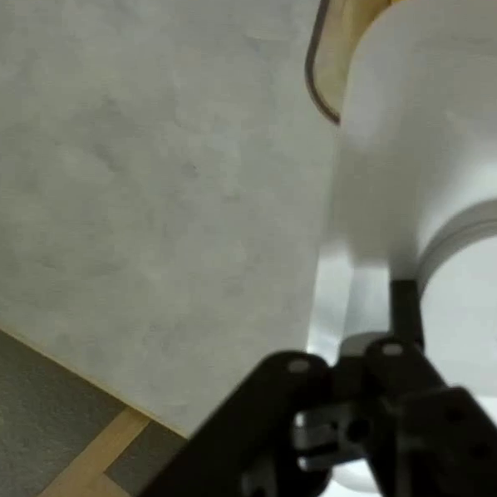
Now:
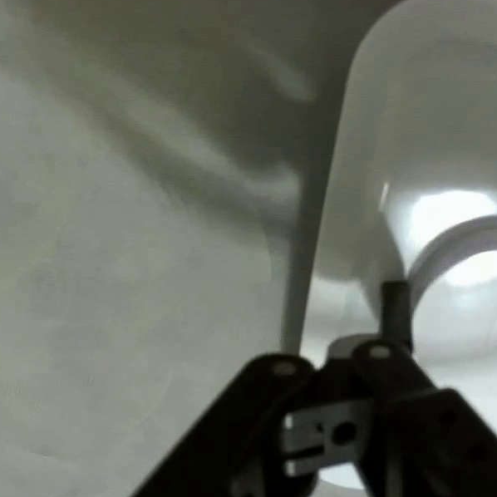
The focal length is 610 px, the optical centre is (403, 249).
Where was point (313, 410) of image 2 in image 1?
on the gripper
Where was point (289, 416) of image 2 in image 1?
on the gripper
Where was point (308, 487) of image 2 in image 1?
on the gripper
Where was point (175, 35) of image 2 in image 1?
out of view
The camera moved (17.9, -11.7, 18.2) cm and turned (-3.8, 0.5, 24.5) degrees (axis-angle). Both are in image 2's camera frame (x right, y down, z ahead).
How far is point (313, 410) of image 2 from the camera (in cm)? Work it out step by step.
In image 1: it moves with the camera, so can't triangulate
Depth ≈ 11.3 cm
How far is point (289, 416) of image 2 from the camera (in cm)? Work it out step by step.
In image 1: it moves with the camera, so can't triangulate
Depth ≈ 10.8 cm
